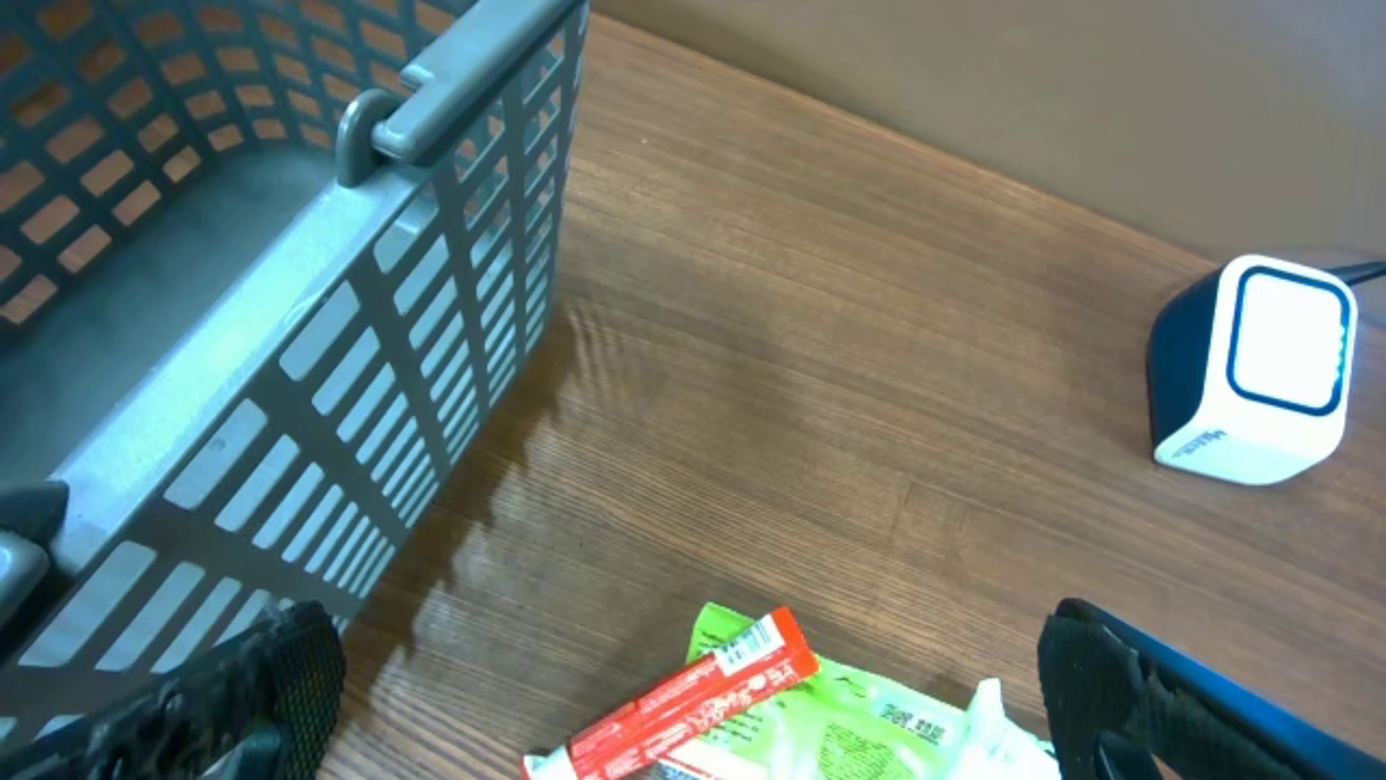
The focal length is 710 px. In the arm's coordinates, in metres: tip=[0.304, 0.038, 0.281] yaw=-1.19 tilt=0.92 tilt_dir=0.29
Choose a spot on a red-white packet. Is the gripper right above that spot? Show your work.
Red-white packet: pixel (763, 661)
Going straight down, the gripper lands at: (619, 710)
Gap right in the image ≈ 0.067 m
Gap up in the image ≈ 0.023 m
Image right, in the arm's axes = (cos(yaw), sin(yaw)) = (cos(-1.19), sin(-1.19)) = (0.372, -0.928)
Image up, in the arm's axes = (-sin(yaw), cos(yaw)) = (0.928, 0.372)
Move = gap right × image right + gap up × image up = 0.067 × (0.372, -0.928) + 0.023 × (0.928, 0.372) = (0.046, -0.054) m
New position = tip + move = (0.304, 0.038) + (0.046, -0.054) = (0.350, -0.016) m
Length of the move = √(0.046² + (-0.054)²) = 0.071 m
Lined up (within 0.02 m)? 0.071 ≥ 0.02, so no
